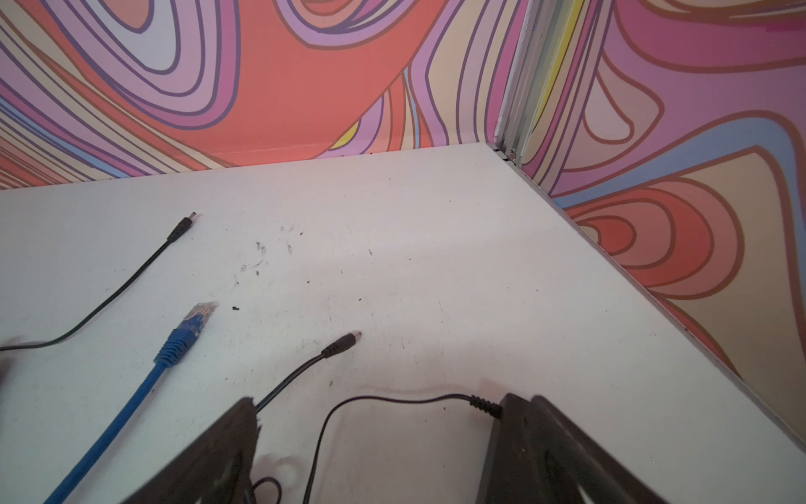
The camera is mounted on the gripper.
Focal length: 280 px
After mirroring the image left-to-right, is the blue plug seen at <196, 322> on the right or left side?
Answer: right
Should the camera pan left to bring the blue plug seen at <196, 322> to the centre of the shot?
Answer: yes
